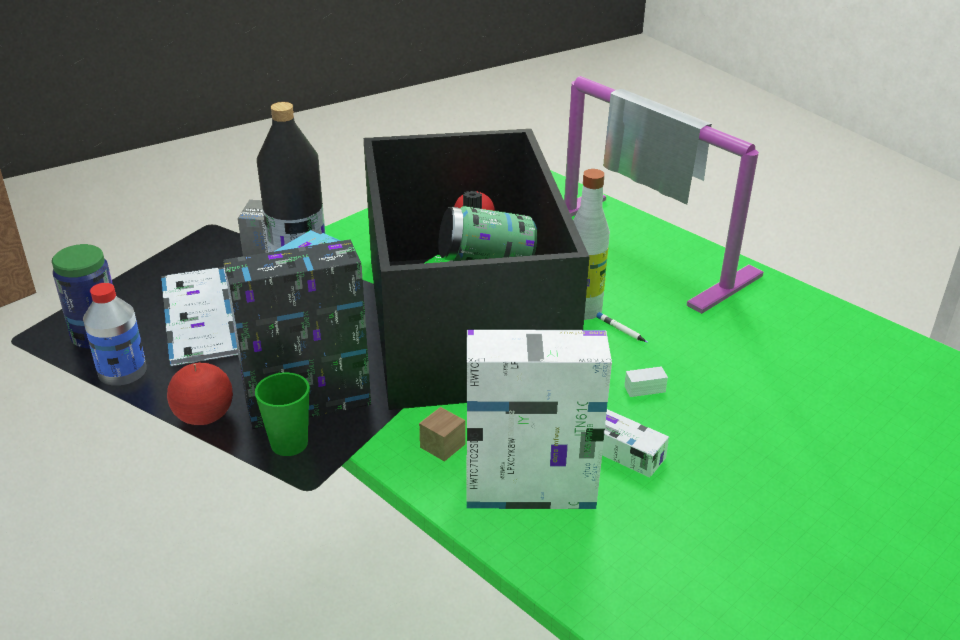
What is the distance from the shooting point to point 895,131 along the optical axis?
4.054 meters

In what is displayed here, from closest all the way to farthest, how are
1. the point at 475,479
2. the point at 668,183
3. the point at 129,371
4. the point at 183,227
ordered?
the point at 475,479 < the point at 129,371 < the point at 668,183 < the point at 183,227

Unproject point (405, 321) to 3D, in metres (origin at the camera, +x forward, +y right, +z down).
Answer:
(1.281, -0.094, 0.002)

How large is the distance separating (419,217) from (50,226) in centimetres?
237.8

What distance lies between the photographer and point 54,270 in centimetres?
139.9

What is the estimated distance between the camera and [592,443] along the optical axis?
115.4 centimetres

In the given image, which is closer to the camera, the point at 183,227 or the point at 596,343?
the point at 596,343

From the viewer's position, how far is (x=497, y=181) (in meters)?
1.603

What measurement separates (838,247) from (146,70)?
8.675ft

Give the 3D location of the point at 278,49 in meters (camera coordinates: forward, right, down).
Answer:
(4.152, -0.825, -1.107)

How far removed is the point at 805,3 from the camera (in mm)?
4241

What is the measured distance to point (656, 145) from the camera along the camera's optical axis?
5.153ft

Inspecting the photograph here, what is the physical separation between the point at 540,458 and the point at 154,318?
0.685 metres

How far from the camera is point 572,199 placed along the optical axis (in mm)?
1777

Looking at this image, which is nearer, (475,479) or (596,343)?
(596,343)

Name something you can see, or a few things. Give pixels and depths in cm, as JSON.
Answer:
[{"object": "gear", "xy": [472, 199], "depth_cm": 149.2}]

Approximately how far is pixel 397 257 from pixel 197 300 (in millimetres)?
324

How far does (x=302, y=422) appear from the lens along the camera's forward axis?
1.262 m
